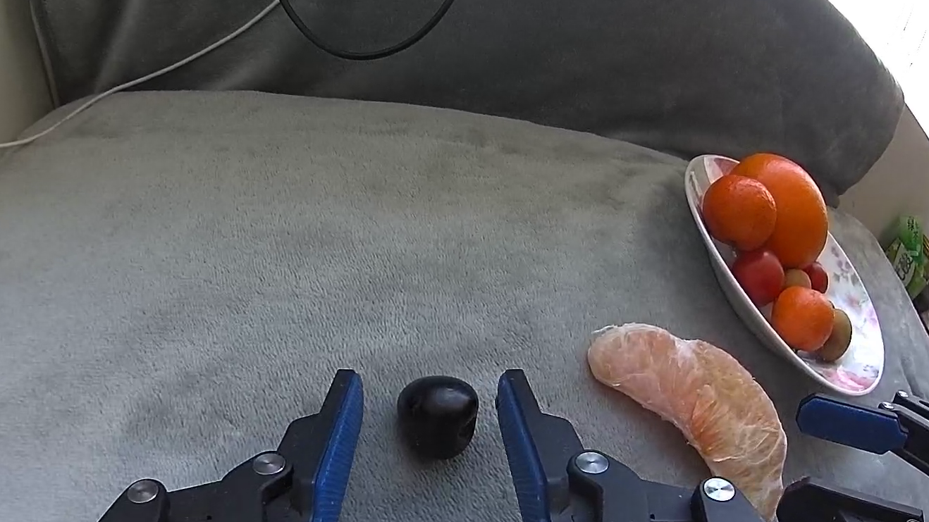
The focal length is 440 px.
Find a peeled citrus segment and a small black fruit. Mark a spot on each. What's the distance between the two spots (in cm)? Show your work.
Peeled citrus segment: pixel (693, 401), depth: about 12.8 cm
Small black fruit: pixel (438, 416), depth: about 11.3 cm
Offset across the image: about 9.1 cm
Depth offset = 12.8 - 11.3 = 1.5 cm
Distance = sqrt(offset across the image^2 + depth offset^2) = sqrt(9.1^2 + 1.5^2) = 9.2 cm
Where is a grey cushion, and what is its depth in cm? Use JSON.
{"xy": [228, 260], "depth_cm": 14.7}
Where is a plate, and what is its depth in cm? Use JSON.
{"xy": [729, 288], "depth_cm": 16.4}
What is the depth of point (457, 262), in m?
0.17
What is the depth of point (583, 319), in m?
0.16
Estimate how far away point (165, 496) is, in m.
0.06
